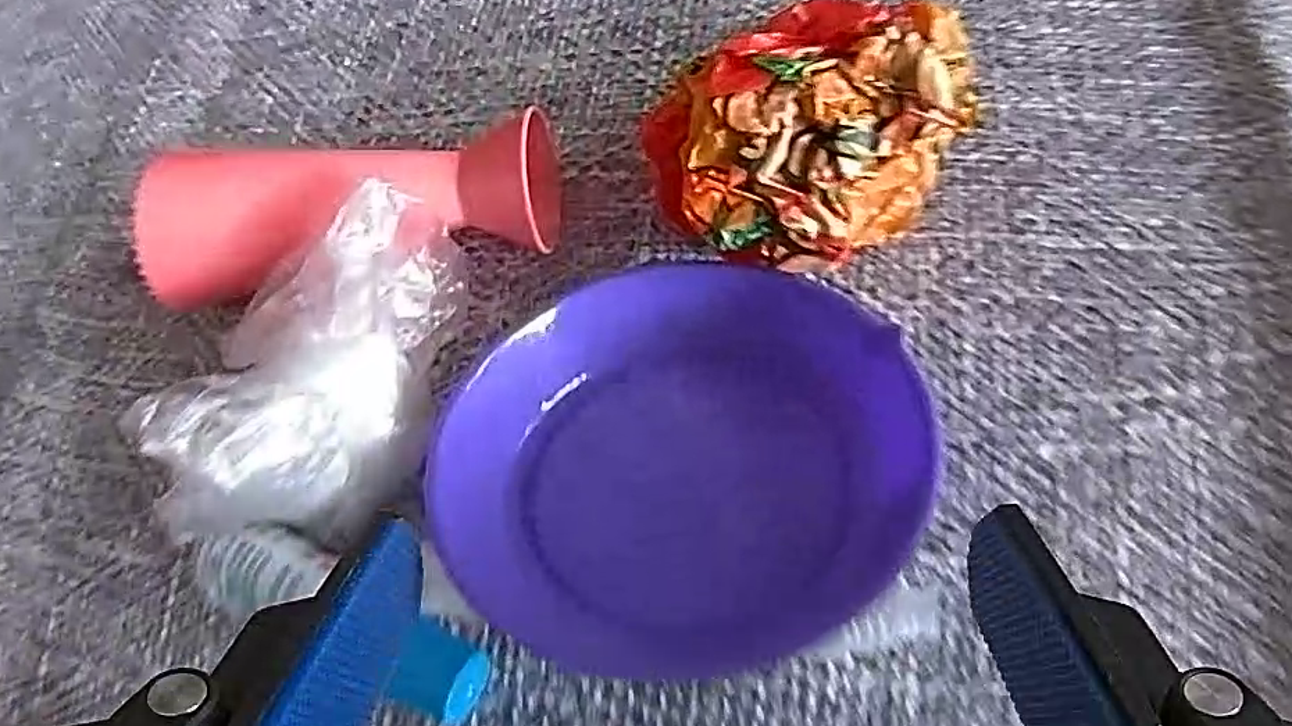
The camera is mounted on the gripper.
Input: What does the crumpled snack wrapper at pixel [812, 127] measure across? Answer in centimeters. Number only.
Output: 4.4
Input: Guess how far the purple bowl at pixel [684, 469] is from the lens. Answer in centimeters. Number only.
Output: 12.8
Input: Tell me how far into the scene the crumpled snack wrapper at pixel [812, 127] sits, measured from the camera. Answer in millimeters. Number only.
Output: 133
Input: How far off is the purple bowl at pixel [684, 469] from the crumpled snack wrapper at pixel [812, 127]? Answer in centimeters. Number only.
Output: 5.7
